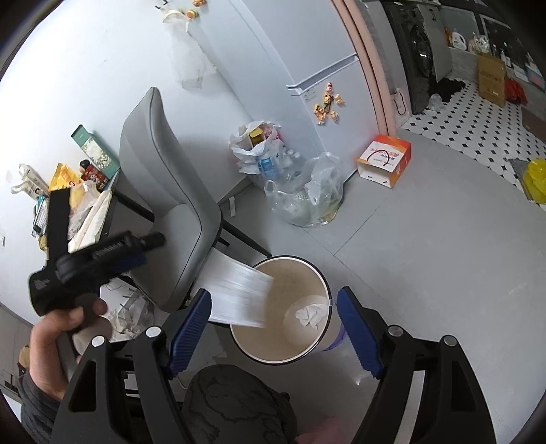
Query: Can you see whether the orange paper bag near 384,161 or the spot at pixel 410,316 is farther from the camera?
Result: orange paper bag near 384,161
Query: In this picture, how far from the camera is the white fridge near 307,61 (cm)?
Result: 58
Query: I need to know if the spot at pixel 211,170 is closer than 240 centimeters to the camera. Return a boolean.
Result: True
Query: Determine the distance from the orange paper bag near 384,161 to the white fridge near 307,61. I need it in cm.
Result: 57
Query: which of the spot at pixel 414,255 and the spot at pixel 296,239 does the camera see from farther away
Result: spot at pixel 296,239
